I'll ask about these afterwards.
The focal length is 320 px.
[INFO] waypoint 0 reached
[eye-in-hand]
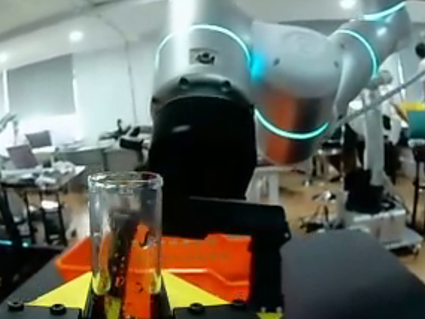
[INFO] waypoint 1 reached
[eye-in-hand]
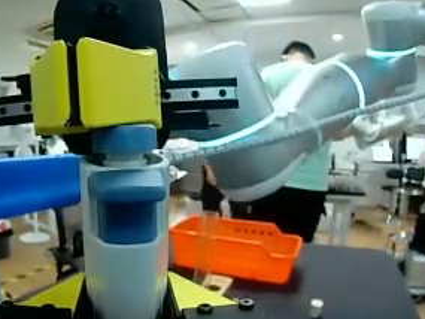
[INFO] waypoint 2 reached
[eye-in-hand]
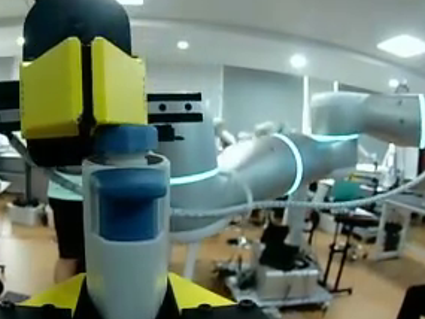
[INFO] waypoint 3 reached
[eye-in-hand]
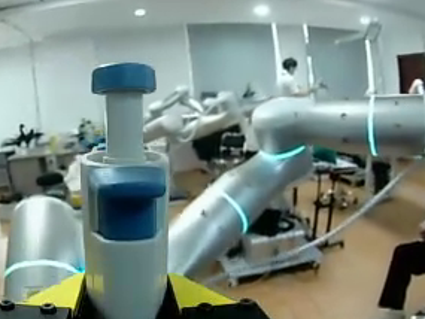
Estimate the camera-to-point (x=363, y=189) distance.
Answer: 3.95 m
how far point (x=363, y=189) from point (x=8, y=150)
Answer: 4.91 m
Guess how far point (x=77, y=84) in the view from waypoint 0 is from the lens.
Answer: 5.13 m
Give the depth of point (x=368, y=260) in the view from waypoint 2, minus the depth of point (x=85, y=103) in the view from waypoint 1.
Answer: 3.32 m
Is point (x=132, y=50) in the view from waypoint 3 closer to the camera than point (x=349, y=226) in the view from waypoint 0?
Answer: no
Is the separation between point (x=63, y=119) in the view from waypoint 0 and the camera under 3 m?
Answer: no
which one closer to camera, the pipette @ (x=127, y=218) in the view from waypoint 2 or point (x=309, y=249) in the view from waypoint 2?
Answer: the pipette @ (x=127, y=218) in the view from waypoint 2
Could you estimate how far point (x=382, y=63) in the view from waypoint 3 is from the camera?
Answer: 4.27 m
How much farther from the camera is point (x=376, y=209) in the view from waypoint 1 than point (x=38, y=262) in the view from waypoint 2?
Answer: 2.43 m
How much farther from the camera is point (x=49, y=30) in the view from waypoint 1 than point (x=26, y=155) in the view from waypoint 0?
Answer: 1.70 m
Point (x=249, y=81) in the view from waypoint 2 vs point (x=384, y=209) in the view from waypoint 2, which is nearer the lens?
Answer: point (x=384, y=209) in the view from waypoint 2
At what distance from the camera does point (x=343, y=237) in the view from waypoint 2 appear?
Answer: 4.19 m
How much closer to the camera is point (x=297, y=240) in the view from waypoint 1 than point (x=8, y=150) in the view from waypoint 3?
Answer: 3.01 m
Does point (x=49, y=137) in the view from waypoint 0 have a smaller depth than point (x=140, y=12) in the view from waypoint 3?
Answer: no
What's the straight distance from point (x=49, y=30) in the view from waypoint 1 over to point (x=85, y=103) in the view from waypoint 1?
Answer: 4.60 m
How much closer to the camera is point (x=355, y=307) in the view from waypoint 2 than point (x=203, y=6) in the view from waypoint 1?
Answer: 1.29 m
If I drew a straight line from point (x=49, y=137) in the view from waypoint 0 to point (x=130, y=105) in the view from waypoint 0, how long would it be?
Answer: 1.63 m
